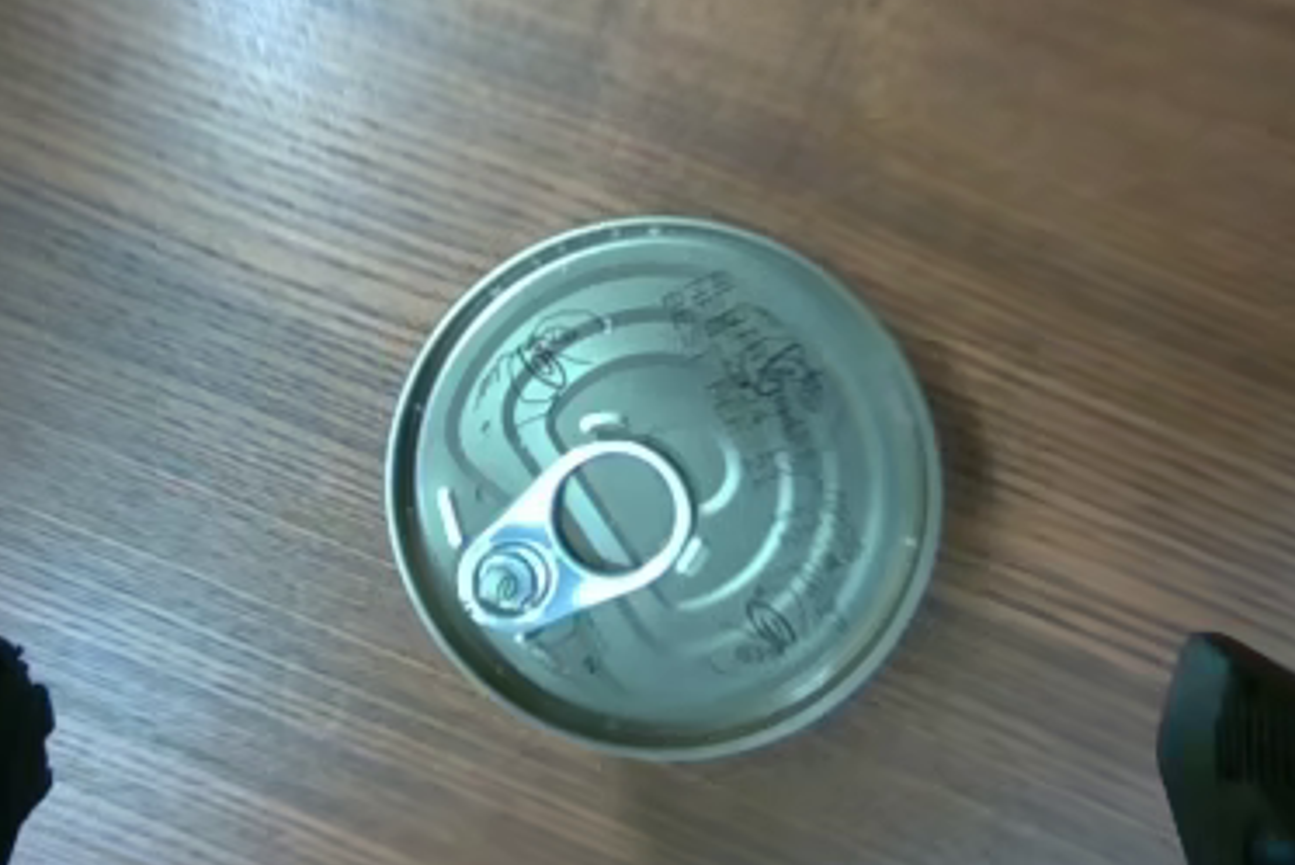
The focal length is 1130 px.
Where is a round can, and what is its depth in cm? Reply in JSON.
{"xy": [664, 453], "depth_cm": 15.6}
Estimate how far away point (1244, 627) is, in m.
0.182
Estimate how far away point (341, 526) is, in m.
0.194
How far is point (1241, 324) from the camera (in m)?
0.178
